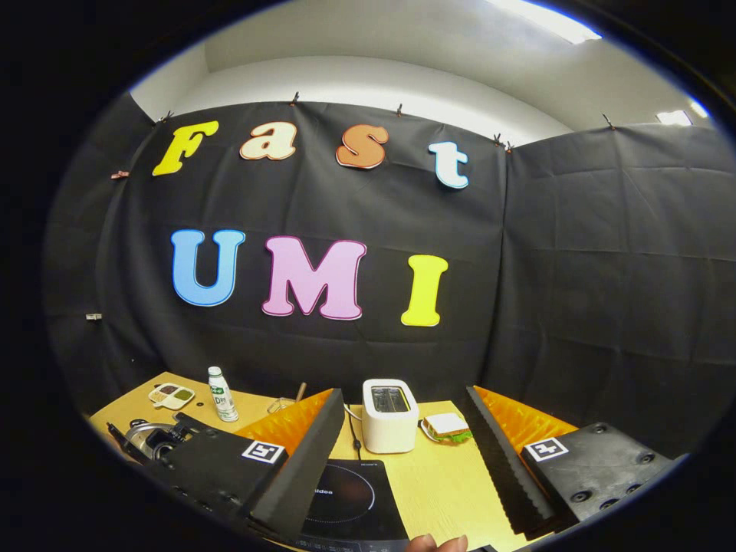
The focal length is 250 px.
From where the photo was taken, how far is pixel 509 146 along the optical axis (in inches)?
42.95

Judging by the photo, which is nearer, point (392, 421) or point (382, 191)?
point (392, 421)

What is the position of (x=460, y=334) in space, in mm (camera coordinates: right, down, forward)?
(383, 281, 952)

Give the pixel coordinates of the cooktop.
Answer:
(349, 494)

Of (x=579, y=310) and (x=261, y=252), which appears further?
(x=261, y=252)

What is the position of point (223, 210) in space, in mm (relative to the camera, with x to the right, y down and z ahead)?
(-563, -282, 800)

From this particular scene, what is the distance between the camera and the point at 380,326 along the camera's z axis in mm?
904

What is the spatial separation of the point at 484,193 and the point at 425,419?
1.083 meters

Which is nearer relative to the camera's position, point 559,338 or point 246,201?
point 559,338

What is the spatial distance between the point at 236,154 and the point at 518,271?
1326 millimetres

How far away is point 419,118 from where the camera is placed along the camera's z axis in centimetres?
99.2

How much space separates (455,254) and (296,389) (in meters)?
0.896

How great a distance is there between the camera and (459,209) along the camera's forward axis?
38.87 inches

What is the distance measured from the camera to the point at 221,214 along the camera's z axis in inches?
31.46

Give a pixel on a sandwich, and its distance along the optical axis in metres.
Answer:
[446, 426], 0.488 metres

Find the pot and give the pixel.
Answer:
(139,433)

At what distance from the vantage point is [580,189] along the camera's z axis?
2.143 ft

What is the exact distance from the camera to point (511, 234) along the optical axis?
99.2 cm

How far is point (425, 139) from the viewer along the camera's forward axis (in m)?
0.985

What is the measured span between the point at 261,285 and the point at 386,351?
554 millimetres
